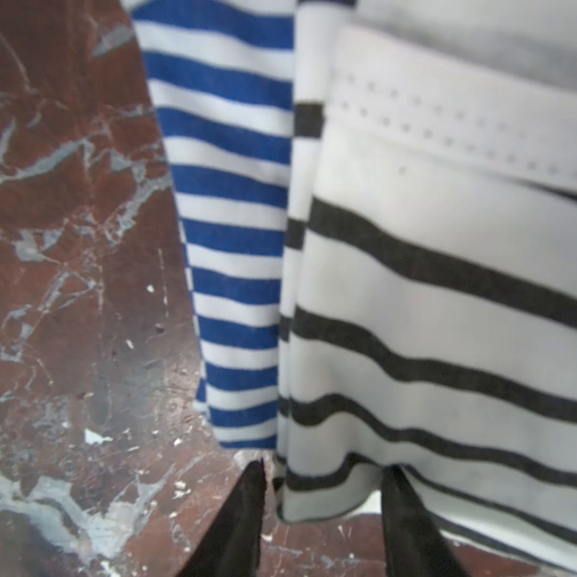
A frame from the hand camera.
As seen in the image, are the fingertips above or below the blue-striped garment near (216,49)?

Below.

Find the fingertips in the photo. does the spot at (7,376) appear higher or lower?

Higher.

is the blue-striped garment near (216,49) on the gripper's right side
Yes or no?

No

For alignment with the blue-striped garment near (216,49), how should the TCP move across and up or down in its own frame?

2.0 cm left and 9.8 cm up.

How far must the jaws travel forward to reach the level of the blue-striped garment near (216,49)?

About 0.9 cm.

